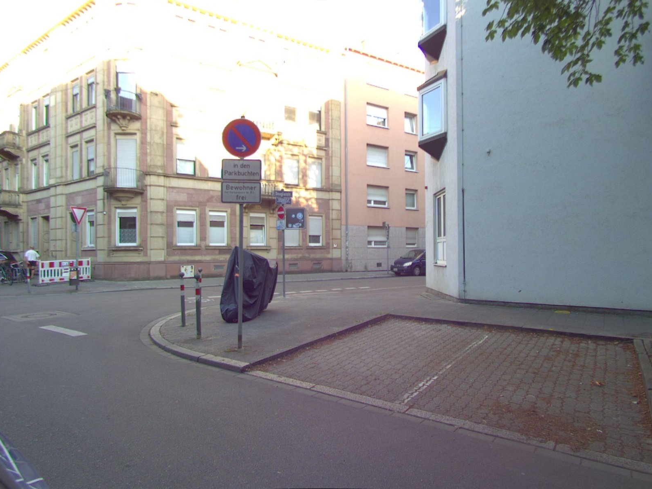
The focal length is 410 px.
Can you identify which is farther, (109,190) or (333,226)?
(333,226)

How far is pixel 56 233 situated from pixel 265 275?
19690mm

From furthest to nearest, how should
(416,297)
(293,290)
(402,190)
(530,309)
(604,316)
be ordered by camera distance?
1. (402,190)
2. (293,290)
3. (416,297)
4. (530,309)
5. (604,316)

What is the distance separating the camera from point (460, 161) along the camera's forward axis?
1004 cm

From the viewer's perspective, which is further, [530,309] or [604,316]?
[530,309]

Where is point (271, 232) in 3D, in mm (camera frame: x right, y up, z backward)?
(-3140, 659, -23313)

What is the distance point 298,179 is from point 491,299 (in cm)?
1686

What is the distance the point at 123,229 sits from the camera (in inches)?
916

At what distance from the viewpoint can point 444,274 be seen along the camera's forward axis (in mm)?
11345

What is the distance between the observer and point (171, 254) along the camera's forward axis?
806 inches

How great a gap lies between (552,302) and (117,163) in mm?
19357

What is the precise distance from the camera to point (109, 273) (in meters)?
19.5

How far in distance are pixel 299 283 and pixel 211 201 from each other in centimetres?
648

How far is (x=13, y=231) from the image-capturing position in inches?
1039

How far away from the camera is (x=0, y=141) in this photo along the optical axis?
2573 cm

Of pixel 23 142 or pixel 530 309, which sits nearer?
pixel 530 309

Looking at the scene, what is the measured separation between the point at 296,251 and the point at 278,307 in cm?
1372

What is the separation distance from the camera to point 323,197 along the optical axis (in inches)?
1005

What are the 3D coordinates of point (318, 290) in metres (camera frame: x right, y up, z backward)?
(-0.30, -1.82, -16.56)

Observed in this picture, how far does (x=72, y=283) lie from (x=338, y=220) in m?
15.0

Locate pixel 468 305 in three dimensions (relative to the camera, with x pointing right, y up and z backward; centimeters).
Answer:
(340, -141, -971)

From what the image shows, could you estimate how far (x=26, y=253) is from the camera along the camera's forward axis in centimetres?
2145

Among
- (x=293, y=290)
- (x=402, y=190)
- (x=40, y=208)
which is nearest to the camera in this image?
(x=293, y=290)
